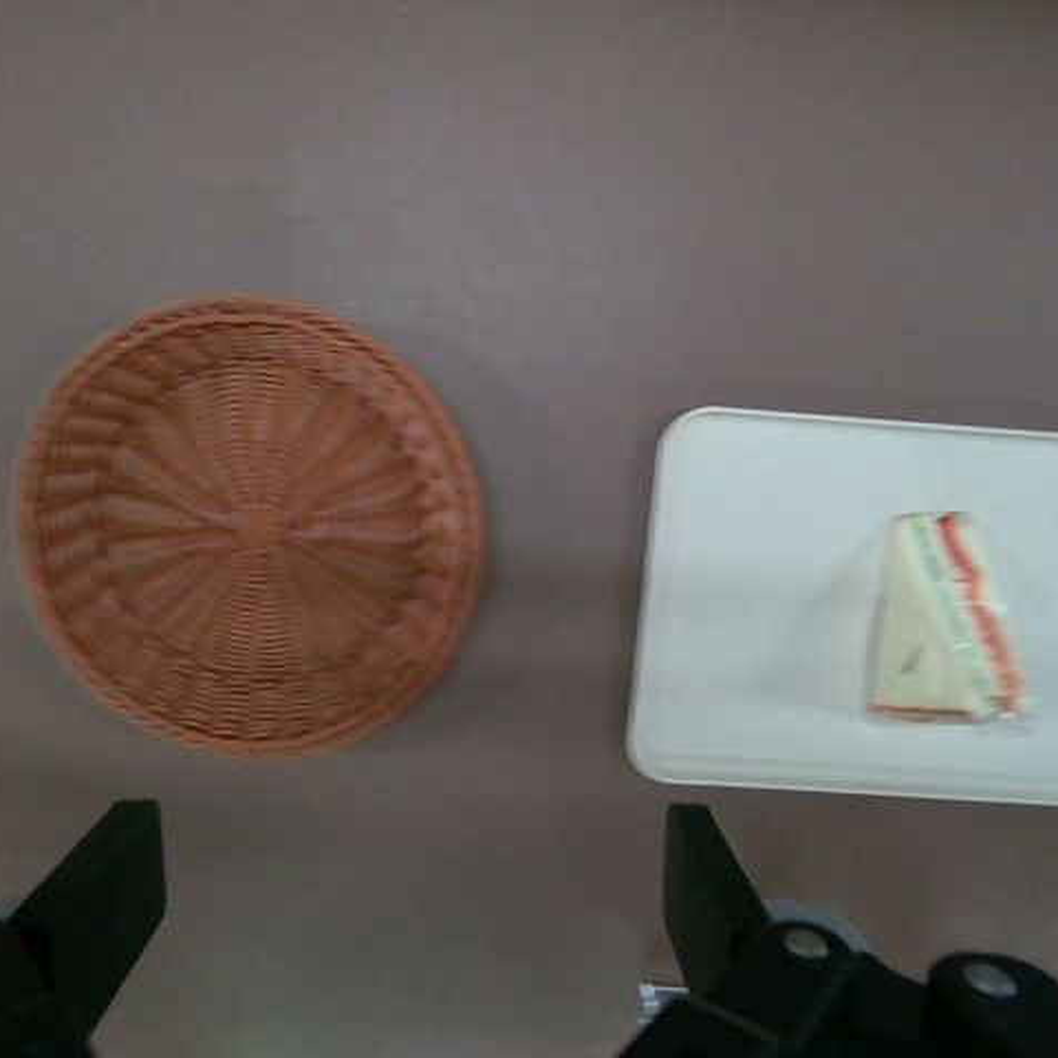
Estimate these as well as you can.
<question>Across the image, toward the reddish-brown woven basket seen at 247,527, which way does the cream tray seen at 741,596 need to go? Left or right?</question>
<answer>left</answer>
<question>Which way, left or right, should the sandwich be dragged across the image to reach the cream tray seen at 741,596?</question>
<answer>left</answer>
